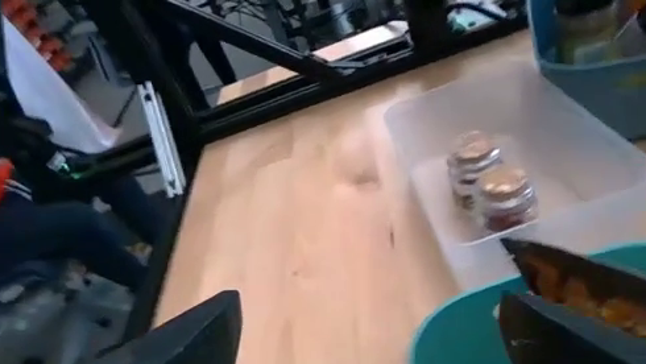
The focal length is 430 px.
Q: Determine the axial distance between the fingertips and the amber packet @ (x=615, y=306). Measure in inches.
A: 1.3 in.
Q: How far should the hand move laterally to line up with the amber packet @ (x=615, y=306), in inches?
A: 3.5 in to the right.
